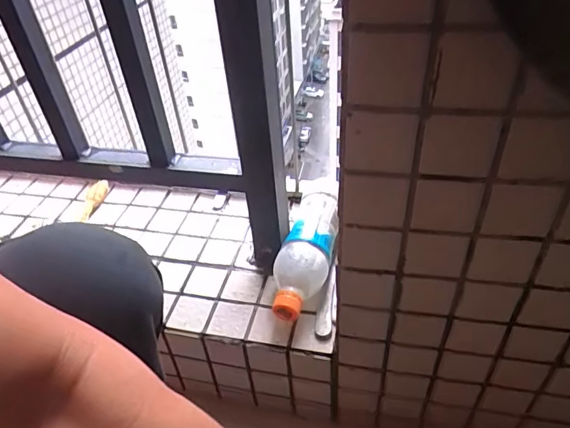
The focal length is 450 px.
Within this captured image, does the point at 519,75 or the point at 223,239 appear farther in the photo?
the point at 223,239

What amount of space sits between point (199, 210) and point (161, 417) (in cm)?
47.4

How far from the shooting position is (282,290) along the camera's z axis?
1.602ft

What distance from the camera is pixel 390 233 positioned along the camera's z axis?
0.34 meters

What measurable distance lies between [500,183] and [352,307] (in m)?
0.18

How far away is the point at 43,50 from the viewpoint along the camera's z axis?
1.619 ft

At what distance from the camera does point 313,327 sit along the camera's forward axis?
0.50 metres

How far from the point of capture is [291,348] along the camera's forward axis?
488 mm

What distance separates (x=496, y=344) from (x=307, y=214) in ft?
0.84

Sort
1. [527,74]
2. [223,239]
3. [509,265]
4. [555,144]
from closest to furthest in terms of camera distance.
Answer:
[527,74]
[555,144]
[509,265]
[223,239]

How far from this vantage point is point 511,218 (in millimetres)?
315

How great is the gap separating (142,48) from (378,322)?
359mm

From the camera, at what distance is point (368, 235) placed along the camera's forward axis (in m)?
0.35

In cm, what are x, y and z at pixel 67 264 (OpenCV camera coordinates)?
(-13.3, 3.1, 27.7)

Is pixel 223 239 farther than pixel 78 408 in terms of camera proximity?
Yes

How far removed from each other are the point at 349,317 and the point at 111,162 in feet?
1.13

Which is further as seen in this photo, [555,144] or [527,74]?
[555,144]

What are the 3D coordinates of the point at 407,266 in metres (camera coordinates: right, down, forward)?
(0.099, 0.043, 0.365)

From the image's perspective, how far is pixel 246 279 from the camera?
0.56 metres

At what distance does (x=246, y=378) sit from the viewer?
54.3 cm

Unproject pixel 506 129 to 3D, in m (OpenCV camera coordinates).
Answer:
(0.134, -0.051, 0.273)

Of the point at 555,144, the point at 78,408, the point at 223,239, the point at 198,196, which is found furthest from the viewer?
the point at 198,196

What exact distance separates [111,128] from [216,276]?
806 millimetres
